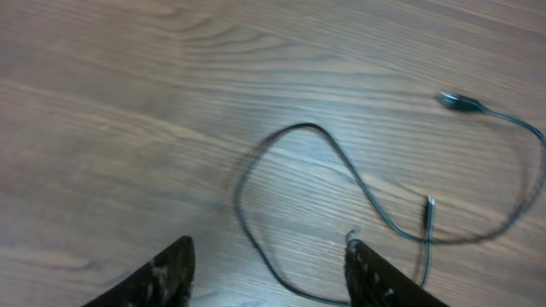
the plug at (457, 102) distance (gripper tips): 31.9 cm
